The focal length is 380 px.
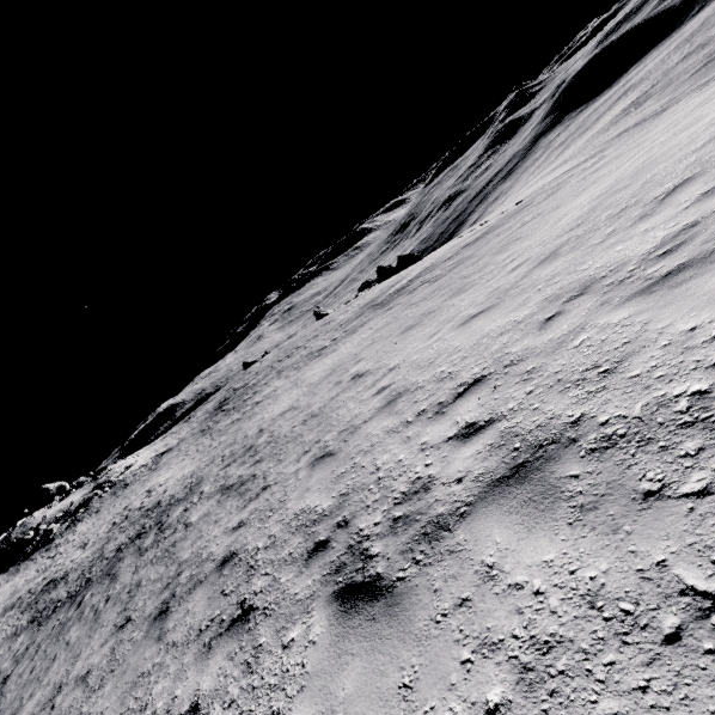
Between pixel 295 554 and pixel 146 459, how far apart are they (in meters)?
49.7

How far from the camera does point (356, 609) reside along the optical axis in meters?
3.19

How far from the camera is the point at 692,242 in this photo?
401 cm

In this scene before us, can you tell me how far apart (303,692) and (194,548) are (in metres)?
7.41

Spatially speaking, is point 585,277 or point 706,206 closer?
point 706,206

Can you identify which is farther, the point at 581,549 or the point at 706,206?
the point at 706,206

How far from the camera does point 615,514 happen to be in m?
2.13

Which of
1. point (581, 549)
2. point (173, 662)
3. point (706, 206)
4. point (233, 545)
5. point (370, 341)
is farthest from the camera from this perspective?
point (370, 341)

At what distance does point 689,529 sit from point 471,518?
1453mm

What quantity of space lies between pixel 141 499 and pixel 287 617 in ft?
89.6

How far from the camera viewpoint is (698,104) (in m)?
9.39

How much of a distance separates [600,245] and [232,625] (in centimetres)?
739

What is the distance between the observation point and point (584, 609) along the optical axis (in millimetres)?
1871

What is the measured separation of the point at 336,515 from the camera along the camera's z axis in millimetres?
4897

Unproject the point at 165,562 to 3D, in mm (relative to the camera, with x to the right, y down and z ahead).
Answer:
(-5110, 5457, 9975)

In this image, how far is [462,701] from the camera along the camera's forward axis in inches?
76.8

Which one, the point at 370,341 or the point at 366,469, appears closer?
the point at 366,469

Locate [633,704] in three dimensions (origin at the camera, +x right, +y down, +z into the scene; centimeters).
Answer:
(105, 133, 147)

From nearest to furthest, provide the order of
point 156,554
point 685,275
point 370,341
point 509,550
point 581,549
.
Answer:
point 581,549 → point 509,550 → point 685,275 → point 156,554 → point 370,341

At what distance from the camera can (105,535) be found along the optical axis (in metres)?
24.0

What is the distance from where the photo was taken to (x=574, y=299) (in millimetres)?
5014

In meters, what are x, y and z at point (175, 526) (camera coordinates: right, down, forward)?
(-6.22, 5.77, 12.80)

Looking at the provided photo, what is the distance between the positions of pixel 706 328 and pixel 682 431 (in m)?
0.99
